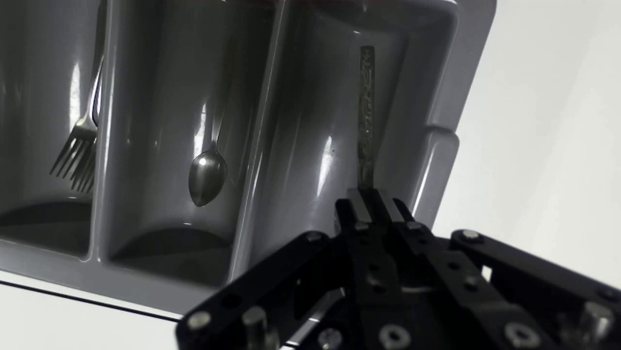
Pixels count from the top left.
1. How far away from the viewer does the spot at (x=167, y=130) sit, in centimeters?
33.3
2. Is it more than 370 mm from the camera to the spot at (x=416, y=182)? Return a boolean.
False
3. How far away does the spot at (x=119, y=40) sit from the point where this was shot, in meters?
0.249
